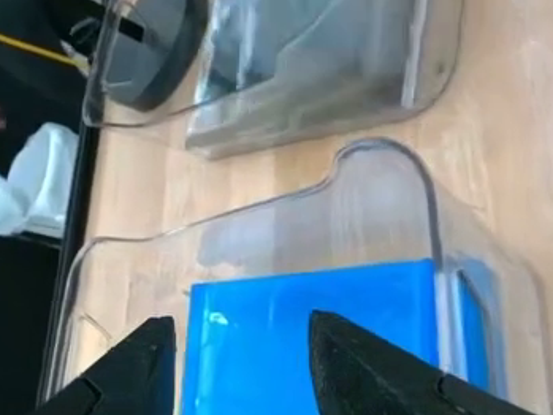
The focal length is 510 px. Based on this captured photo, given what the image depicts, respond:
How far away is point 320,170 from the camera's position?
347 millimetres

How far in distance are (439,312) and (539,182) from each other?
0.244 feet

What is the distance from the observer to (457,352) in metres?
0.23

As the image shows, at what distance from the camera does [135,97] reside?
520mm

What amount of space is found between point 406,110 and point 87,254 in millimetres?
390

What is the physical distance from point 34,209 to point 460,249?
145.7 cm

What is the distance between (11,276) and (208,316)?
180.1 cm

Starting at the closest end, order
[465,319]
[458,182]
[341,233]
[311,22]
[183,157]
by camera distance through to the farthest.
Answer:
[465,319] < [458,182] < [341,233] < [311,22] < [183,157]

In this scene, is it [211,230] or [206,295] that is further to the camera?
[211,230]

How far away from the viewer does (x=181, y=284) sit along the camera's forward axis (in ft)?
1.36

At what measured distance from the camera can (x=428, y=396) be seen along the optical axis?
0.229 feet

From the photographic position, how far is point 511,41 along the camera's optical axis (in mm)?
284

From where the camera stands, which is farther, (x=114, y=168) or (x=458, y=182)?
(x=114, y=168)

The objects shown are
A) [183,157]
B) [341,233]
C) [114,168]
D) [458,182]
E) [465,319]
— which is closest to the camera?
[465,319]

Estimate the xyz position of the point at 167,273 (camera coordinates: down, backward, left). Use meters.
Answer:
(0.057, -0.435, 0.095)

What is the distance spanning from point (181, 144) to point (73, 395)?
0.42 metres

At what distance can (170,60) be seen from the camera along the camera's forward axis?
0.50m

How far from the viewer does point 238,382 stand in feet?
0.98

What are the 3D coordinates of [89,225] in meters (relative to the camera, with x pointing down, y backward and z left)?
(0.021, -0.572, 0.218)

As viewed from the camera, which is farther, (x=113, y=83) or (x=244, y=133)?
(x=113, y=83)

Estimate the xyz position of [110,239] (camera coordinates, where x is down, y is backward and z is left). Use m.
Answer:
(0.034, -0.523, 0.176)

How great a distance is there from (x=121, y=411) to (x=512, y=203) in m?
0.24

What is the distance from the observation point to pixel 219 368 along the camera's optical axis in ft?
1.02
